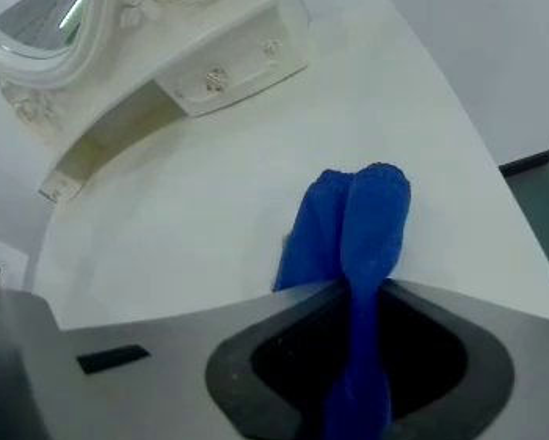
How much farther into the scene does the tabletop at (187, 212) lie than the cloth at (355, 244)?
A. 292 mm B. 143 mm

B

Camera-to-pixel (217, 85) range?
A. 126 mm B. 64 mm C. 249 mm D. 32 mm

C

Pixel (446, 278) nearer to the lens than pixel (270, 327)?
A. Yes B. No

B

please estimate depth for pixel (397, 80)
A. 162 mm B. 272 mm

A

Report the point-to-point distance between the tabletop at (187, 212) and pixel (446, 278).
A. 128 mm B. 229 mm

B

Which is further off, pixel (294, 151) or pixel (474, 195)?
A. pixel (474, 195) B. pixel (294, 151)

B

